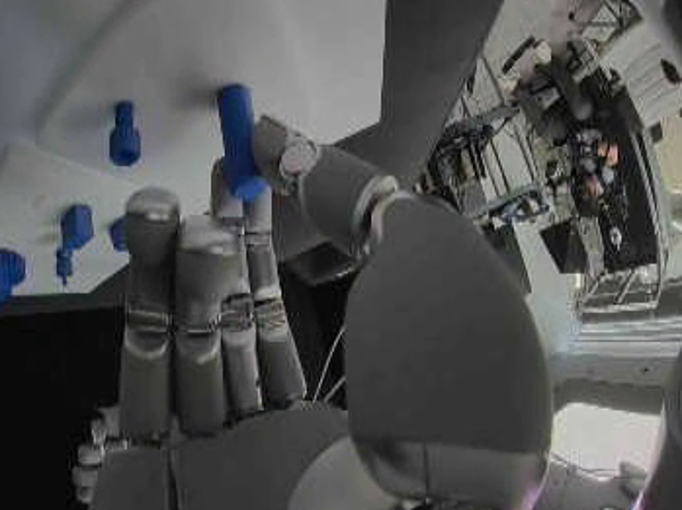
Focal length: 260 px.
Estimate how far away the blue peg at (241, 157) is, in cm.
10.2
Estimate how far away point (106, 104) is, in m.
0.085
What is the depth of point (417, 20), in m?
0.121
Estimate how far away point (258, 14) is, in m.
0.085
